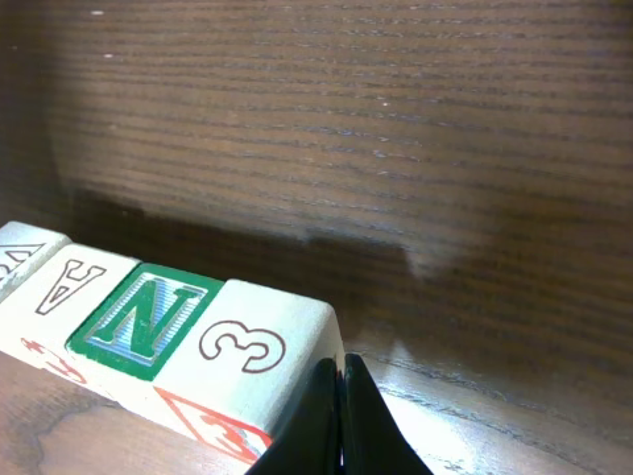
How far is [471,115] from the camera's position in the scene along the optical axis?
0.11 metres

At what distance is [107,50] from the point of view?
0.16 metres

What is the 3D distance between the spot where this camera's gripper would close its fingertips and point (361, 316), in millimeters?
33

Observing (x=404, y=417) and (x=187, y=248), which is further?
(x=187, y=248)

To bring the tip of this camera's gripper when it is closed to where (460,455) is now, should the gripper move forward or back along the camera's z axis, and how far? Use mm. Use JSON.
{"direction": "forward", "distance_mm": 20}

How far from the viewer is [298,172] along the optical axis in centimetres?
13.1

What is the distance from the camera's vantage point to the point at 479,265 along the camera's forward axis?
0.11m

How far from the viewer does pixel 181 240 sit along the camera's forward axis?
146 mm

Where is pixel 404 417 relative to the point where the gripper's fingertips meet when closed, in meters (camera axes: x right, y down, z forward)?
(0.022, 0.016, 0.025)

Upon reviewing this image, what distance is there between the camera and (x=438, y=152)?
0.12 metres

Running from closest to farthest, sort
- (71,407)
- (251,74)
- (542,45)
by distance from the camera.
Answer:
1. (542,45)
2. (251,74)
3. (71,407)

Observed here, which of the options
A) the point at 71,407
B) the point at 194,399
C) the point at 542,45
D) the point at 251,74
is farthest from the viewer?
the point at 71,407

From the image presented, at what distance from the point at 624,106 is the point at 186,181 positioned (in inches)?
5.03

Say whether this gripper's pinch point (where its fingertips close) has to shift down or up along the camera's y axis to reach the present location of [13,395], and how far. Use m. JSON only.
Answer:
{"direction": "down", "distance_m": 0.029}

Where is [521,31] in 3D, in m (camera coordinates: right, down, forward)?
(0.054, -0.054, 0.109)

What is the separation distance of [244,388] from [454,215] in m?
0.07

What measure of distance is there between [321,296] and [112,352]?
0.06 meters

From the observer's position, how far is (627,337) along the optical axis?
3.98 inches

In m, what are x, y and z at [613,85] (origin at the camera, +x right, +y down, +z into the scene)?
(0.073, -0.038, 0.102)

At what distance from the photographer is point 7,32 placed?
0.578ft

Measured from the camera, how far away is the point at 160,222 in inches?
5.87

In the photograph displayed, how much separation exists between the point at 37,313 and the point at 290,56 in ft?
0.33

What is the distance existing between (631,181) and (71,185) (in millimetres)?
180

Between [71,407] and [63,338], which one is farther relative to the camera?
[71,407]

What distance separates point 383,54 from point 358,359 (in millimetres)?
85

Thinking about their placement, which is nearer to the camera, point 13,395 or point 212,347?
point 212,347

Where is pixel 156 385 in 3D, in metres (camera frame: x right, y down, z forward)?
(-0.034, 0.031, 0.091)
